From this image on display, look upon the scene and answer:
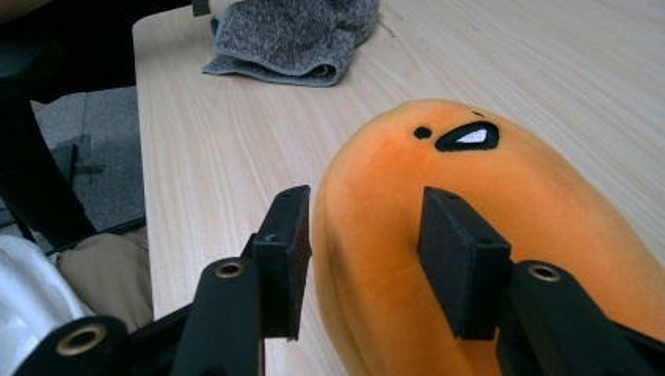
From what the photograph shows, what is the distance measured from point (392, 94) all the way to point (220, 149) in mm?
155

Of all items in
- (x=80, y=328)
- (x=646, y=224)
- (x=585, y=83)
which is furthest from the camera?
(x=585, y=83)

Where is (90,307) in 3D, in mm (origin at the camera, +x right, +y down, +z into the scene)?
(-201, 99, 280)

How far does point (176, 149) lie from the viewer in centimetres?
28.1

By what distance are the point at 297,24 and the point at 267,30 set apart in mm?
29

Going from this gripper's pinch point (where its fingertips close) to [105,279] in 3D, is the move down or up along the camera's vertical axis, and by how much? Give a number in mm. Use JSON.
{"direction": "down", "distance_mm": 73}

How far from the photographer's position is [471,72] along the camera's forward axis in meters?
0.311

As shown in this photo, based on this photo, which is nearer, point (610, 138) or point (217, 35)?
point (610, 138)

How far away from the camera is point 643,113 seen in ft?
0.864

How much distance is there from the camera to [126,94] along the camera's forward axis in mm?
1455

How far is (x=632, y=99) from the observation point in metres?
0.274

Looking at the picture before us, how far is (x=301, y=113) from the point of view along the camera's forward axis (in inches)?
11.61

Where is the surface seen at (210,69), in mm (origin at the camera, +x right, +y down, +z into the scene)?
(-121, -118, 340)

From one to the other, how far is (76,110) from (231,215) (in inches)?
62.47

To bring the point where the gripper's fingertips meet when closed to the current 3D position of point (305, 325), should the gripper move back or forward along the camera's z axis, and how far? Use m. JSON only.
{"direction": "forward", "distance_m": 0.075}

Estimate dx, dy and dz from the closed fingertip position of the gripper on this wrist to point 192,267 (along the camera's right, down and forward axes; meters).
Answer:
(-0.097, 0.044, 0.102)

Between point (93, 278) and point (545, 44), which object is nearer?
point (93, 278)

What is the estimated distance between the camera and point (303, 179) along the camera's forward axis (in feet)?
0.822

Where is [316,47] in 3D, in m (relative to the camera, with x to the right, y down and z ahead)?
(-0.016, -0.134, 0.325)

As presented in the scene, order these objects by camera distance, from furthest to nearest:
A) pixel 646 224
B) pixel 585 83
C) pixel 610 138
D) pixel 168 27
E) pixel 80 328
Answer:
pixel 168 27, pixel 585 83, pixel 610 138, pixel 646 224, pixel 80 328

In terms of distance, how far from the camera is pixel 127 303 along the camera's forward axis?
0.287 m

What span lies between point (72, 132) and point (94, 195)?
0.389 metres

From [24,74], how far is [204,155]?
0.177 metres

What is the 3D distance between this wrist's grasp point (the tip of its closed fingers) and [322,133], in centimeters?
17.4

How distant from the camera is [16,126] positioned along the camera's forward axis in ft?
1.125

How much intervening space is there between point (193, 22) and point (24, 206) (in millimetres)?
299

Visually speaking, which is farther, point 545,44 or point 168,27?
point 168,27
